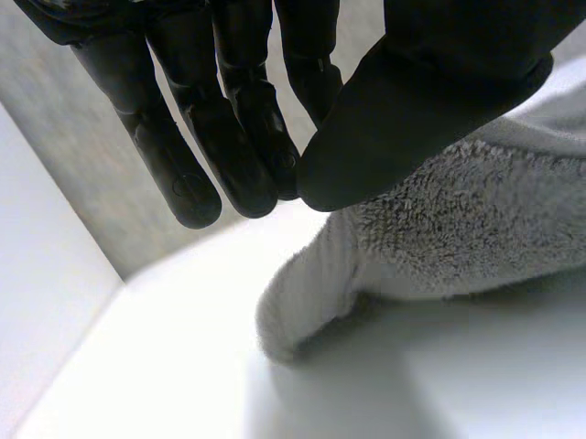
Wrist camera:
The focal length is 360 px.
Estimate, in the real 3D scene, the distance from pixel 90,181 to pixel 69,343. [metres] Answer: 0.285 m
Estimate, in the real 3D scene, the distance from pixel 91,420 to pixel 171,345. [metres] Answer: 0.096 m
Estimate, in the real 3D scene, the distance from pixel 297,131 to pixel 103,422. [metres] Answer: 0.521 m
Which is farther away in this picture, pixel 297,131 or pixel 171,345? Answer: pixel 297,131
